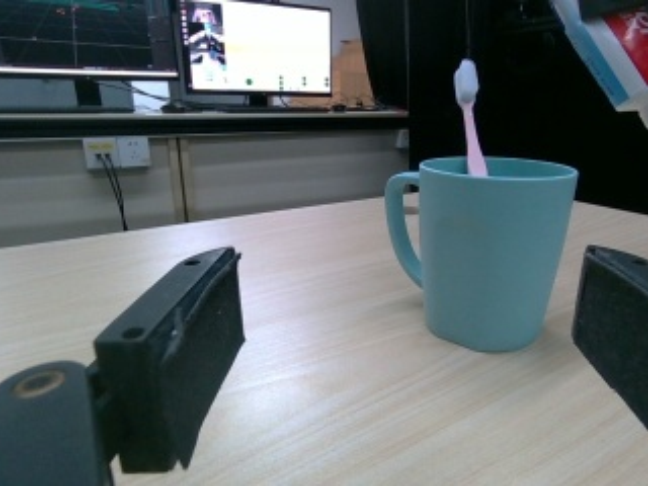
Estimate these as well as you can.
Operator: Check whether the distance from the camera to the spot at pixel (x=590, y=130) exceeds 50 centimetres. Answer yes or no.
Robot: Yes
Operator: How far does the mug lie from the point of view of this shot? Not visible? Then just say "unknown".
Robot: Approximately 22.0 centimetres
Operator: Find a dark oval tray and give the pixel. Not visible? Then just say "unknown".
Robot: unknown
